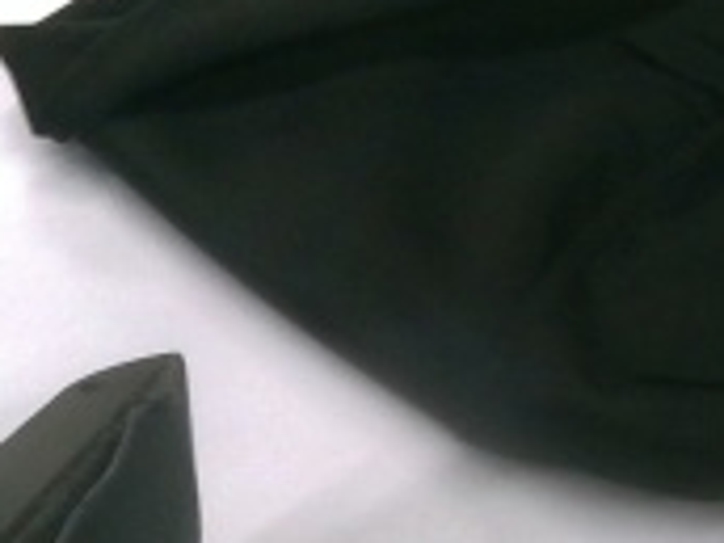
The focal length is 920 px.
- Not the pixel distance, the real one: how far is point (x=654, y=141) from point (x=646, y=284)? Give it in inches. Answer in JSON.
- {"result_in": 1.4}
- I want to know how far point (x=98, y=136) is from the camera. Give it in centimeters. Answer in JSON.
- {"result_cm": 16.9}
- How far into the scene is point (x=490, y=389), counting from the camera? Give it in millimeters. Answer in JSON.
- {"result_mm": 132}
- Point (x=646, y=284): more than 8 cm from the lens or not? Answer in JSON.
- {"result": true}
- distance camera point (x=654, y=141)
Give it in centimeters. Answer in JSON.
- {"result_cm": 16.9}
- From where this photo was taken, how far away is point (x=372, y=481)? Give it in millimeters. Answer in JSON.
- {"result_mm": 135}
